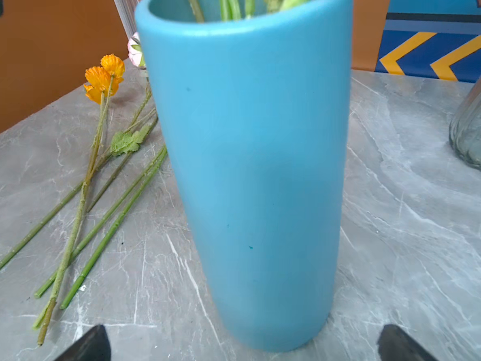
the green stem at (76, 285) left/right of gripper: left
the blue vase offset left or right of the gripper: right: 0.003 m
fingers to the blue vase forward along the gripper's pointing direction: 0.015 m
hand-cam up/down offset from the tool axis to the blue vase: up: 0.077 m
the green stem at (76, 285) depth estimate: 0.268 m
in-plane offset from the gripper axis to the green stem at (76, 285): left: 0.162 m / down: 0.118 m
